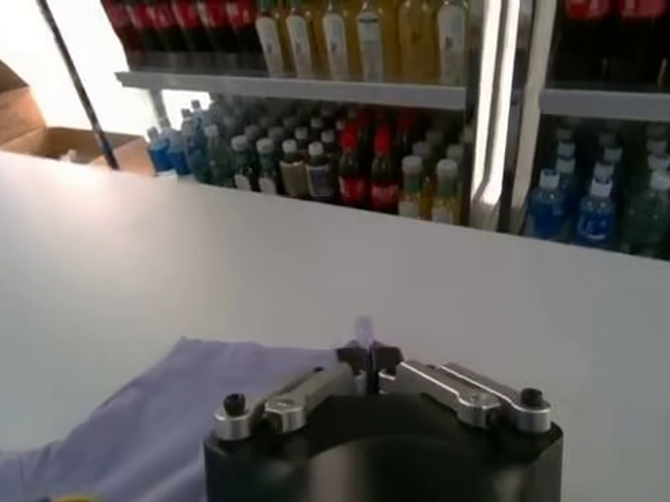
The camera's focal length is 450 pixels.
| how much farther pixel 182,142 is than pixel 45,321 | 89.3 centimeters |
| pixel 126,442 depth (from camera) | 21.2 centimeters |
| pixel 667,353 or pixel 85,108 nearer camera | pixel 667,353 |
